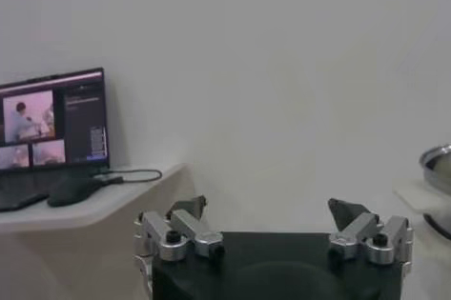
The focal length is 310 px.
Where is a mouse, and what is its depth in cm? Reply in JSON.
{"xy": [73, 190], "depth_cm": 53.5}
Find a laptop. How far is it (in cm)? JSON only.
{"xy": [48, 134], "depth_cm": 82.3}
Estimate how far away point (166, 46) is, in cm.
78.8
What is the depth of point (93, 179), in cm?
60.3
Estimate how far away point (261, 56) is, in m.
0.744
